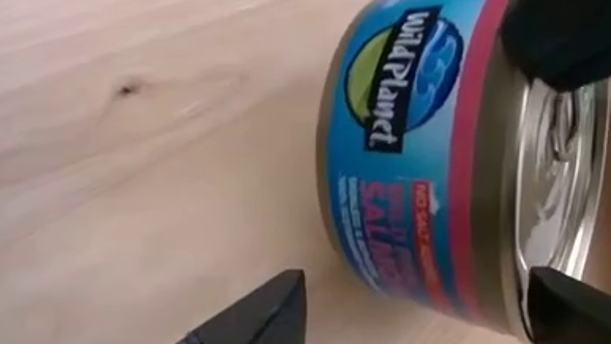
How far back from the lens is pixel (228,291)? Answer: 12.6 cm
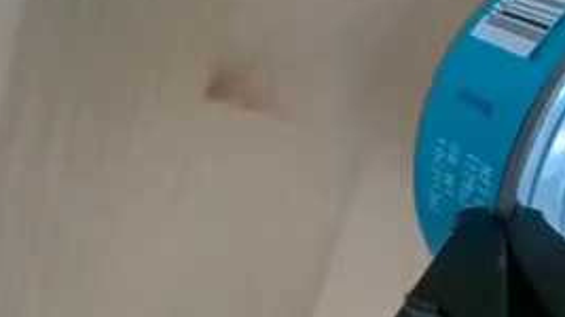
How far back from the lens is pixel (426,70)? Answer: 19.2 cm
